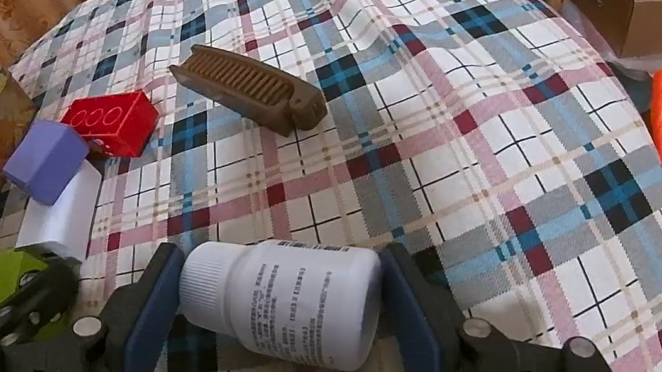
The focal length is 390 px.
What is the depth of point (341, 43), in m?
0.198
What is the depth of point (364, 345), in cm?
9.0
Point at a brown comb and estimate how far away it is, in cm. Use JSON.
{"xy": [262, 93], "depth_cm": 17.5}
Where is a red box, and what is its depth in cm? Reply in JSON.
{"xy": [119, 124], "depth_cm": 19.2}
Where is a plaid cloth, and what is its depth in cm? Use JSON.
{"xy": [479, 138], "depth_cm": 13.1}
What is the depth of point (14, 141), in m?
0.254
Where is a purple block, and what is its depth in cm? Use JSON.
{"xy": [49, 155], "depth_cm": 16.0}
